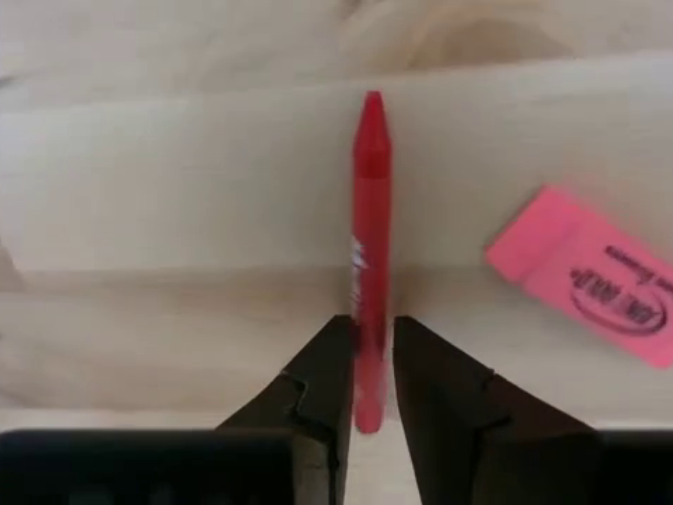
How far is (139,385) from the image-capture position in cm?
13.3

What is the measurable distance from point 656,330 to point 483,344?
0.036 m

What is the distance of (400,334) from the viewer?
97mm

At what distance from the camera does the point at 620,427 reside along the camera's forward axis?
11.8 centimetres

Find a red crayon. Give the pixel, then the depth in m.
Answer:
(370, 211), 0.091 m

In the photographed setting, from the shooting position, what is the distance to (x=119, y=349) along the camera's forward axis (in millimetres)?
126

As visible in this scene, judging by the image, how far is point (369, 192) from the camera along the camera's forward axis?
0.089 metres

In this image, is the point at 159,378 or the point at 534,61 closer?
the point at 534,61

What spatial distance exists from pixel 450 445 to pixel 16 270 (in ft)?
0.372

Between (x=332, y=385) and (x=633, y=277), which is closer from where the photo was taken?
(x=332, y=385)

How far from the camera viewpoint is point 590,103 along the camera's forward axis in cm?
7.9

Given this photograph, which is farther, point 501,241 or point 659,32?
point 501,241

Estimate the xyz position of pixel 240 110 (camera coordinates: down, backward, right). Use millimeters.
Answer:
(-27, -88, -19)

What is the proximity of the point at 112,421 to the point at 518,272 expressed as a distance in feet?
0.427

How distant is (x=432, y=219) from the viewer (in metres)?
0.094

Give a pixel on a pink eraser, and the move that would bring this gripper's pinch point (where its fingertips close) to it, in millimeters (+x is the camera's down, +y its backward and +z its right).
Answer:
(612, 293), offset (-11, 16, 47)

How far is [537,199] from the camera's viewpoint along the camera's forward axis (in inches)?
3.51

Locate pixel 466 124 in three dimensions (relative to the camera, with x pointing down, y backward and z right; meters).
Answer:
(-0.024, -0.084, 0.024)

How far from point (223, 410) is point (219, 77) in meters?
0.094
